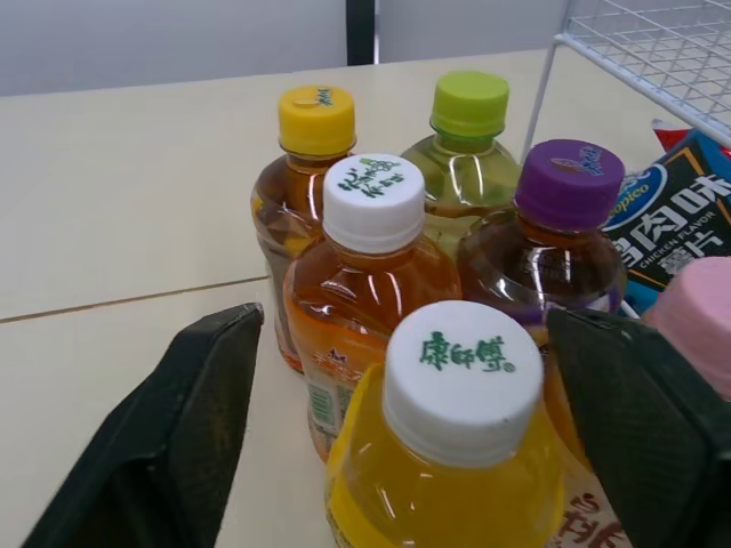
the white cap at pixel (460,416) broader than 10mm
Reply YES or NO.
YES
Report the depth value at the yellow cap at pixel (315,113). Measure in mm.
Depth: 164mm.
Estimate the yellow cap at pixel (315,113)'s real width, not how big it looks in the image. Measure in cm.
2.9cm, roughly.
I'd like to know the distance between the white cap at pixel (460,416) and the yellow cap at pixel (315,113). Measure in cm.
That's roughly 12.6cm.
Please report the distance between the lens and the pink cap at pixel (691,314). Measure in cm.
I'd estimate 9.3cm.
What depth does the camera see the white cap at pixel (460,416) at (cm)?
Roughly 7.6cm.
